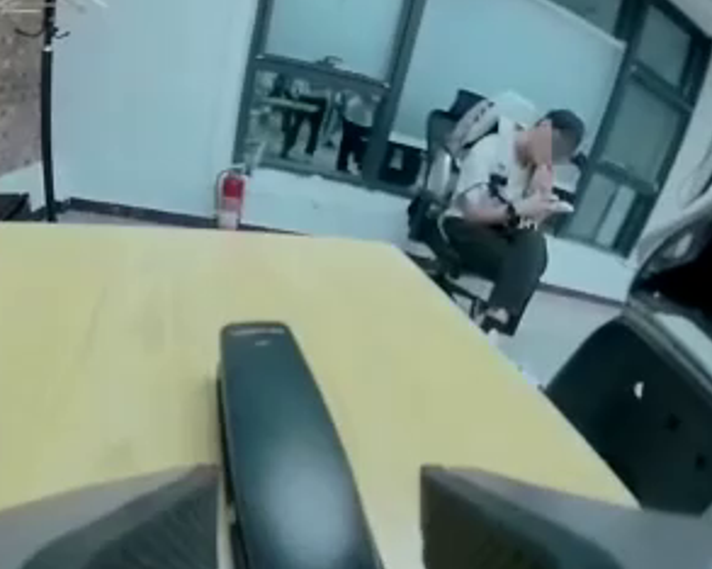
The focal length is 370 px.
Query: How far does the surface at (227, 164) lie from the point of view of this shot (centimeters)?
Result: ~210.9 centimeters
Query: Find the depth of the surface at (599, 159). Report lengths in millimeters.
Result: ~2673 millimeters
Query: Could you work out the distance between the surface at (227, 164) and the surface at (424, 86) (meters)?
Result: ~1.399 meters
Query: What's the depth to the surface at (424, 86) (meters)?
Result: ~2.290 meters
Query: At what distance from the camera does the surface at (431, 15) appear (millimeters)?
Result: ~2071 millimeters
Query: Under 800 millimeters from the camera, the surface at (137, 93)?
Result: no
